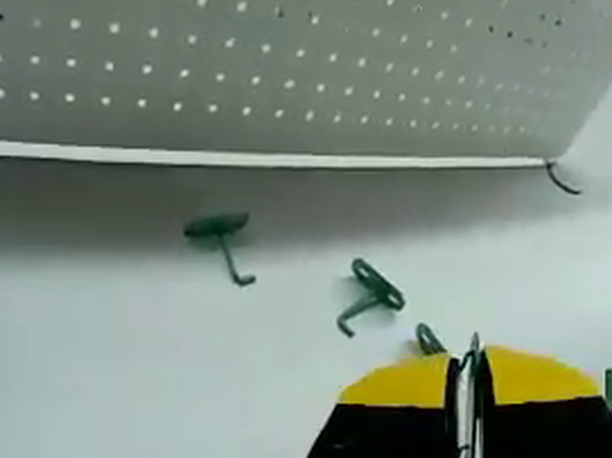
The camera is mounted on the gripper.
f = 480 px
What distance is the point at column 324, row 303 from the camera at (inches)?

12.0in, roughly.

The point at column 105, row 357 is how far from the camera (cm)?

Roughly 23.4cm from the viewpoint.

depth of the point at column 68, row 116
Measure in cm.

I'd estimate 28.9cm.

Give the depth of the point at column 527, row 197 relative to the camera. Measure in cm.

Its depth is about 46.6cm.

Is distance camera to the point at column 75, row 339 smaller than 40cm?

yes

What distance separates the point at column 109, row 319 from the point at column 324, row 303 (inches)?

About 5.3in apart.

